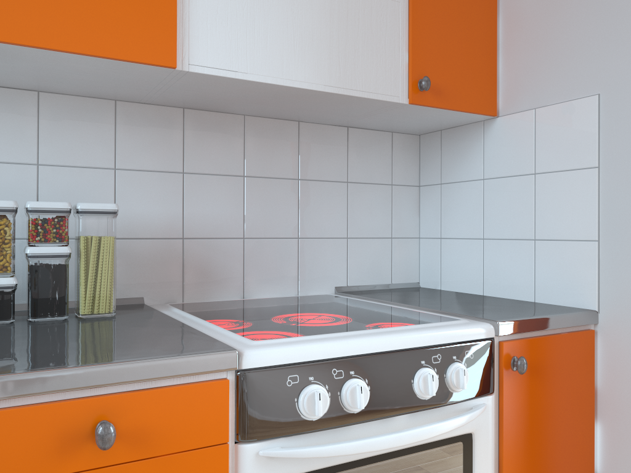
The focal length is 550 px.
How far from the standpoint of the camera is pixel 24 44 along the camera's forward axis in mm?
1035

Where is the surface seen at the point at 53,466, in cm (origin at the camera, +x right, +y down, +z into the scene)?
(-35, 33, 77)

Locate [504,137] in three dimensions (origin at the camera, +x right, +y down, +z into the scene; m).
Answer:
(0.62, -0.28, 1.64)

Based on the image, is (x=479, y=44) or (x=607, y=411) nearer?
(x=607, y=411)

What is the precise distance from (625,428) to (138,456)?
1.16 m

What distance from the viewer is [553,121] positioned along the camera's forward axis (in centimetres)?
149

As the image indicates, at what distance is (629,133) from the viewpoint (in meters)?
1.32

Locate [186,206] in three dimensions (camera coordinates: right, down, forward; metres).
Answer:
(-0.32, -0.07, 1.55)

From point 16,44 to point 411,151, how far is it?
132 centimetres

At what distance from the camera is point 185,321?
1.22 meters

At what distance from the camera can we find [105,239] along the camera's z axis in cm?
125

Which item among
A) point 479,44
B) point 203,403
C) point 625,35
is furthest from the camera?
point 479,44

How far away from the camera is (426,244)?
1937 mm

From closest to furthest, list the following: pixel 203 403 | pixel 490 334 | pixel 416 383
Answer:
pixel 203 403 < pixel 416 383 < pixel 490 334

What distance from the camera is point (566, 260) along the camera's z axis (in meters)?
1.46

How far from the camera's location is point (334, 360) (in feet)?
3.28

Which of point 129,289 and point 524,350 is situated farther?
point 129,289

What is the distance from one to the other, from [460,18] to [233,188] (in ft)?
2.70

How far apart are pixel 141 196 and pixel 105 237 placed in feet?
0.88

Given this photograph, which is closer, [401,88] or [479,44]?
[401,88]

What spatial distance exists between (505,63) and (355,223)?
674 mm

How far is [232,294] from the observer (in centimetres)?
162

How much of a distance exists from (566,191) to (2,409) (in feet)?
4.50
